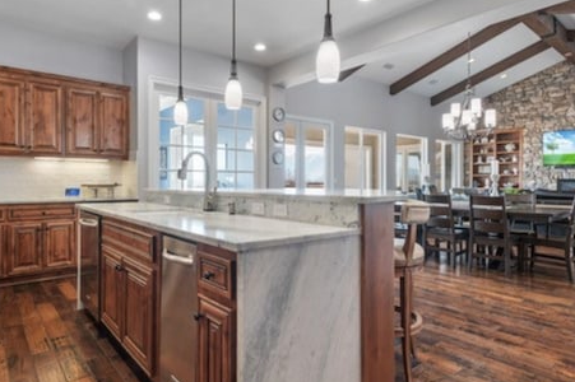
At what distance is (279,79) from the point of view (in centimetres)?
575

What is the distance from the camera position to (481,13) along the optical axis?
141 inches

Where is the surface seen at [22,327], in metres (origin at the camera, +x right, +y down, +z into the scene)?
(-2.09, 1.07, 2.85)

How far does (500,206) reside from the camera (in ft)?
15.3

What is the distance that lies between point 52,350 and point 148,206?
125 cm

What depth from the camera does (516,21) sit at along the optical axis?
6.60m

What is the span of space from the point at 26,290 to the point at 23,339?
4.50 feet

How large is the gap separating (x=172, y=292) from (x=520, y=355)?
2.32 m

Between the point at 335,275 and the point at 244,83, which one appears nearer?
the point at 335,275

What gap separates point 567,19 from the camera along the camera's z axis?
24.4 ft

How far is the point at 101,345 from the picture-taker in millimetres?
2599

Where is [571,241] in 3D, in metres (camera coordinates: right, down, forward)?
(3.24, 0.57, 4.63)

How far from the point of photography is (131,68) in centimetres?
477

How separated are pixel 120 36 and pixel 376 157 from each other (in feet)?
19.5

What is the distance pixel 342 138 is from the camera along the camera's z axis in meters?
7.71

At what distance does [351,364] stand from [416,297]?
2295 millimetres

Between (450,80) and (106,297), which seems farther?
(450,80)

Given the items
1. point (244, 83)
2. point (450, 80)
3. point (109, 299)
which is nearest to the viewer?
point (109, 299)

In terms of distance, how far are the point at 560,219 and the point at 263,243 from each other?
16.1 ft

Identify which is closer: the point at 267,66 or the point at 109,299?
the point at 109,299

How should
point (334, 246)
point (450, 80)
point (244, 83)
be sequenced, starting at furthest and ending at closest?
point (450, 80) → point (244, 83) → point (334, 246)

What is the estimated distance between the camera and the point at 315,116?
284 inches

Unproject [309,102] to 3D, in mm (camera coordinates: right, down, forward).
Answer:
(384, -1657, 7067)
